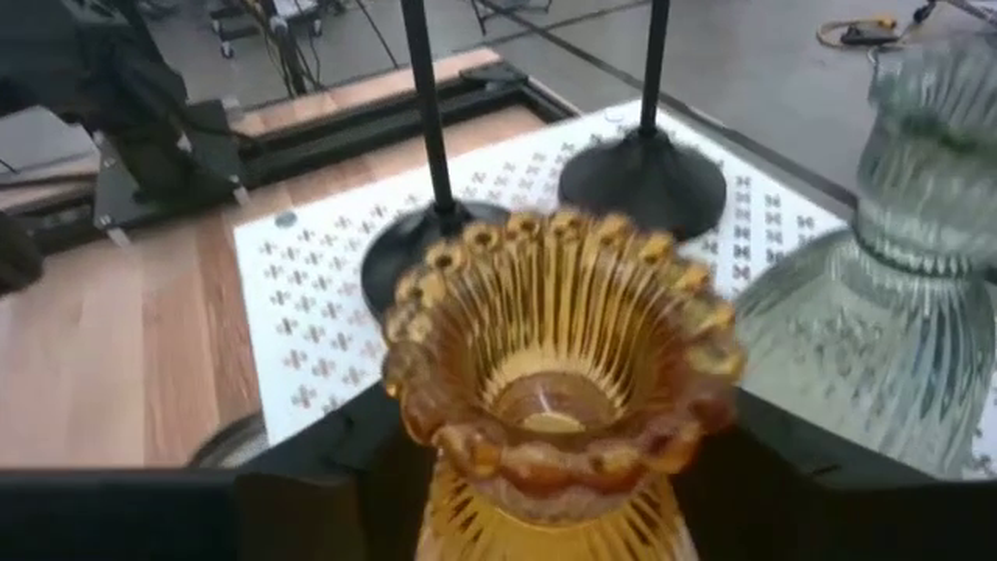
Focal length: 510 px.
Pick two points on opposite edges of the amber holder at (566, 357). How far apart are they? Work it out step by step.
Real span ≈ 4.5 cm
Edge pixels: (387, 386), (732, 384)
Span in pixels = √((732 − 387)² + (386 − 384)²) = 345 px
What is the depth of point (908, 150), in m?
0.087
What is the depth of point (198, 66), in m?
2.986
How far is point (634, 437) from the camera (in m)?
0.061
